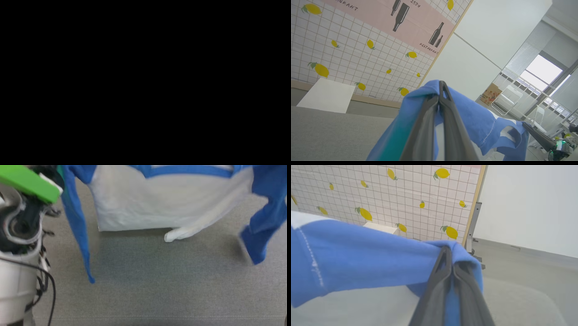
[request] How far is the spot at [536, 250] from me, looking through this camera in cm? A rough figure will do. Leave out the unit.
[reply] 114
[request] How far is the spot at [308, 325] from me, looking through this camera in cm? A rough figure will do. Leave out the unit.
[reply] 37
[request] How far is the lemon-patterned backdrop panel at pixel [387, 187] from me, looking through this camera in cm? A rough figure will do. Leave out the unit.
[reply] 89
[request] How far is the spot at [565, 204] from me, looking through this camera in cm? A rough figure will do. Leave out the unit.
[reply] 88
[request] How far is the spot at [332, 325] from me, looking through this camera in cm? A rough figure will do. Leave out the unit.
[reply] 37
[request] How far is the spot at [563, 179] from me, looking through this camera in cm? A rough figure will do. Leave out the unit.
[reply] 80
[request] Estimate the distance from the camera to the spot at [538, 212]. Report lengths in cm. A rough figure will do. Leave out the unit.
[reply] 95
